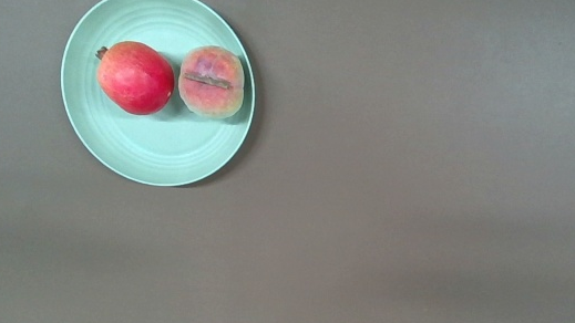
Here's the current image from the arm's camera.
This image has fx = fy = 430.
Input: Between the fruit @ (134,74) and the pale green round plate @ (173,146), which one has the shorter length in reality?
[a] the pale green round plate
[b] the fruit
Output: b
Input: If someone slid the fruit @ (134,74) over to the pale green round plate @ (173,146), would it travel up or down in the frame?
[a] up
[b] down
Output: b
